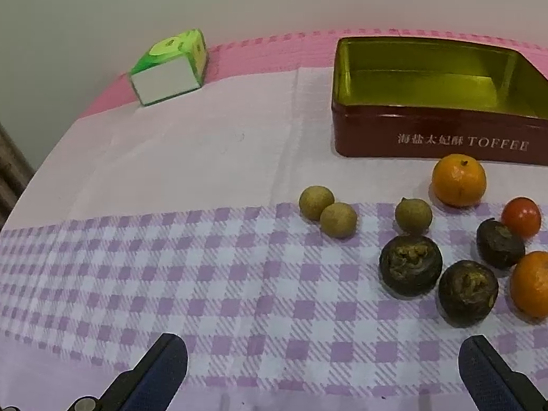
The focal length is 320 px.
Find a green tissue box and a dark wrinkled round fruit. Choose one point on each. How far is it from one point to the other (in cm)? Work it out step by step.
Green tissue box: pixel (170, 70), depth ≈ 36.1 cm
Dark wrinkled round fruit: pixel (409, 259), depth ≈ 18.3 cm
Offset in the image plane ≈ 35.6 cm
Depth offset = 36.1 - 18.3 = 17.8 cm
Total distance = sqrt(offset in the image plane^2 + depth offset^2) = sqrt(35.6^2 + 17.8^2) = 39.8 cm
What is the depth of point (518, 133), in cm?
22.8
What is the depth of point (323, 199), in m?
0.22
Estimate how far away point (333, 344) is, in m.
0.18
